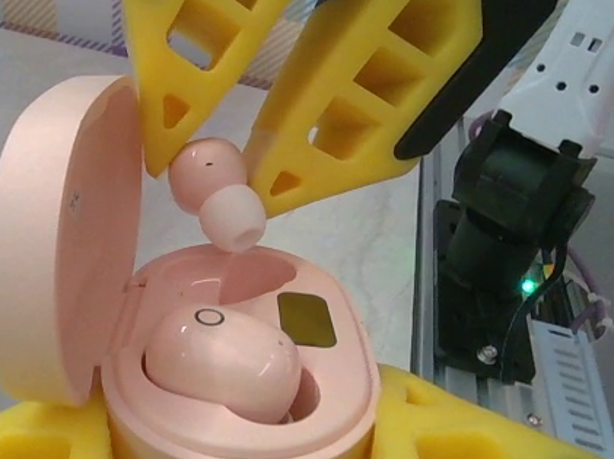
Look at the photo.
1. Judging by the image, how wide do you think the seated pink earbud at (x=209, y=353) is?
0.5 inches
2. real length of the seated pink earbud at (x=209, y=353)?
0.8 inches
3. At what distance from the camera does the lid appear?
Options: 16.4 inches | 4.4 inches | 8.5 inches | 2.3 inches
2.3 inches
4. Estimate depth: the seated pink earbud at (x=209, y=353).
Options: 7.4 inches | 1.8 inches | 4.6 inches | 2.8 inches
2.8 inches
